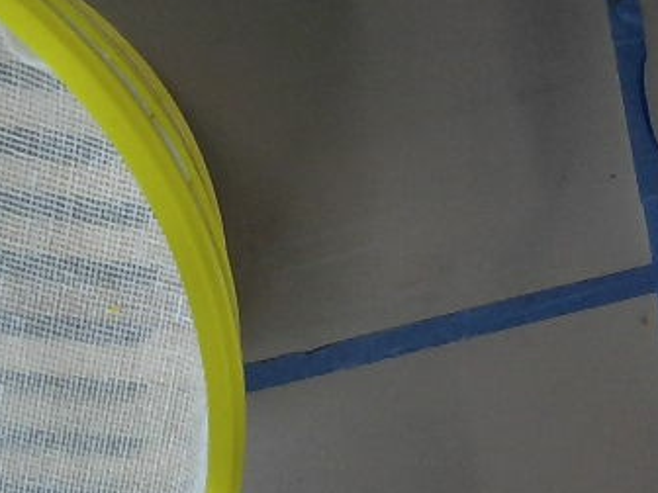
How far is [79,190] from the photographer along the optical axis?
19.5 centimetres

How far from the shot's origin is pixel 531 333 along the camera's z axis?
1.017 ft

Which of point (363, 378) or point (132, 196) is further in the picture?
point (363, 378)

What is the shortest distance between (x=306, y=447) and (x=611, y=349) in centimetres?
10.7

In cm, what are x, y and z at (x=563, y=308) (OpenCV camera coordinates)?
(7.6, 2.0, 31.0)

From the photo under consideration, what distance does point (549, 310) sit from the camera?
12.17 inches

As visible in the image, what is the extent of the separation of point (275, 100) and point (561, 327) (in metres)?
0.12

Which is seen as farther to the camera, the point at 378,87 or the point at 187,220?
the point at 378,87

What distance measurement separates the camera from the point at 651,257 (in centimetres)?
31.0

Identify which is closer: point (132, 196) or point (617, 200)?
point (132, 196)

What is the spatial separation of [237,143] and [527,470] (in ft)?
0.49

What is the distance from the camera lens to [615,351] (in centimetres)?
31.5

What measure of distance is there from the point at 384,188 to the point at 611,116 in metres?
0.07

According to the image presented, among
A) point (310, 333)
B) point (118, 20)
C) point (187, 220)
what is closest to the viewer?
point (187, 220)

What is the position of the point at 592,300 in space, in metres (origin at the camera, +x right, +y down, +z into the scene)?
(0.086, 0.018, 0.310)

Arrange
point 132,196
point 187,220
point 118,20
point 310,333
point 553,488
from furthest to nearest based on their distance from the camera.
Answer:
point 553,488 → point 310,333 → point 118,20 → point 132,196 → point 187,220

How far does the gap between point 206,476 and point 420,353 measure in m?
0.14

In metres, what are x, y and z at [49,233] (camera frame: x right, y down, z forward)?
(-0.062, -0.003, 0.197)

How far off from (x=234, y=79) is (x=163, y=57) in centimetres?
2.3

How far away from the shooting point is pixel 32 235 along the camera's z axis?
19.6cm

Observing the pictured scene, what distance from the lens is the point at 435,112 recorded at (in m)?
0.29

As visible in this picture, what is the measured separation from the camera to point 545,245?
0.999 feet

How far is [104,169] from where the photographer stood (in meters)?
0.19
